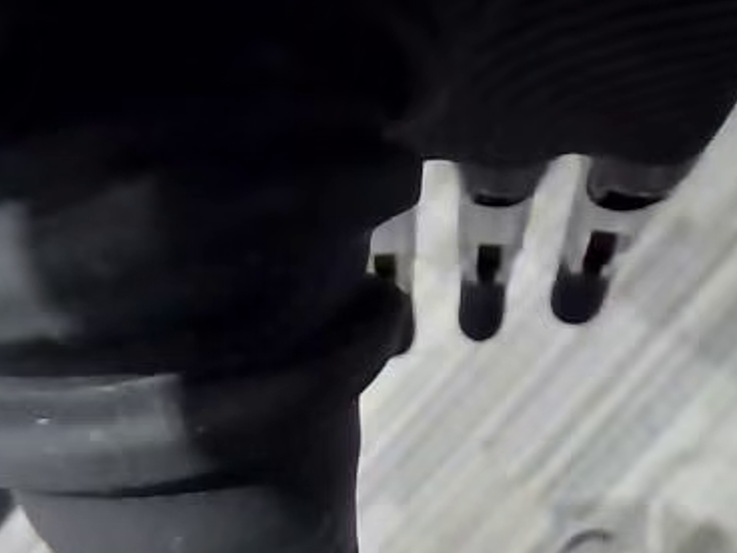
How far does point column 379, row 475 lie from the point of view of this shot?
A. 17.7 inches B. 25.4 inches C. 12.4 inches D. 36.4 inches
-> B.
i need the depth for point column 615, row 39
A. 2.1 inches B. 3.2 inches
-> B.
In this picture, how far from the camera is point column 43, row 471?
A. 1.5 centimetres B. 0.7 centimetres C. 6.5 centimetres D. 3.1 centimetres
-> C.
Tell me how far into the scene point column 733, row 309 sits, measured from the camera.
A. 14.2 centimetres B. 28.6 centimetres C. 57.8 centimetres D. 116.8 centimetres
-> C.
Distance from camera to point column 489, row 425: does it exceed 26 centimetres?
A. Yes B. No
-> A.
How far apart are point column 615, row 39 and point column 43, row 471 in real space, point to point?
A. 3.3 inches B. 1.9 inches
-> A.
